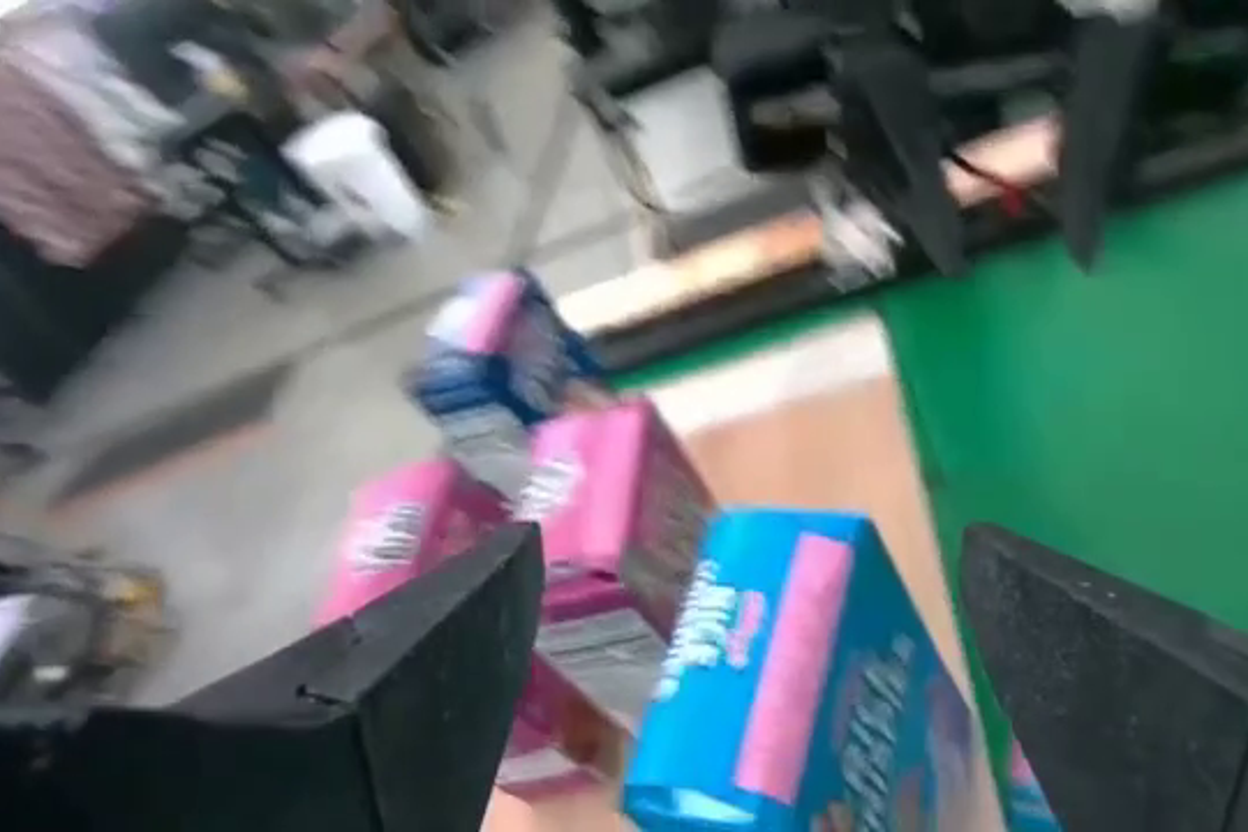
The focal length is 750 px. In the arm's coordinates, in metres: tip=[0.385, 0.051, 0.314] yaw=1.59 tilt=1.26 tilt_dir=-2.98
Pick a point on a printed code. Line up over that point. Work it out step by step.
Printed code: at (604, 648)
Spot straight below the gripper: (901, 787)
Offset right in the picture: about -0.070 m
Offset up in the picture: about 0.048 m
Picture right, in the arm's axes = (cos(yaw), sin(yaw)) = (cos(1.59), sin(1.59)) = (-0.019, 1.000)
Picture up, in the arm's axes = (-sin(yaw), cos(yaw)) = (-1.000, -0.019)
Move = offset right * picture right + offset up * picture up = -0.070 * (-0.019, 1.000) + 0.048 * (-1.000, -0.019) = (-0.047, -0.071) m
New position = tip + move = (0.385, 0.051) + (-0.047, -0.071) = (0.338, -0.020) m
Length of the move = sqrt((-0.047)^2 + (-0.071)^2) = 0.085 m
Lined up before moving (within 0.02 m)? 0.085 >= 0.02, so no
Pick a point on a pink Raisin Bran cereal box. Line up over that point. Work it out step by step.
Pink Raisin Bran cereal box: at (615, 498)
Spot straight below the gripper: (901, 787)
Offset right in the picture: about -0.053 m
Offset up in the picture: about 0.073 m
Picture right, in the arm's axes = (cos(yaw), sin(yaw)) = (cos(1.59), sin(1.59)) = (-0.019, 1.000)
Picture up, in the arm's axes = (-sin(yaw), cos(yaw)) = (-1.000, -0.019)
Move = offset right * picture right + offset up * picture up = -0.053 * (-0.019, 1.000) + 0.073 * (-1.000, -0.019) = (-0.072, -0.054) m
New position = tip + move = (0.385, 0.051) + (-0.072, -0.054) = (0.313, -0.003) m
Length of the move = sqrt((-0.072)^2 + (-0.054)^2) = 0.090 m
Lined up before moving (within 0.02 m)? 0.090 >= 0.02, so no
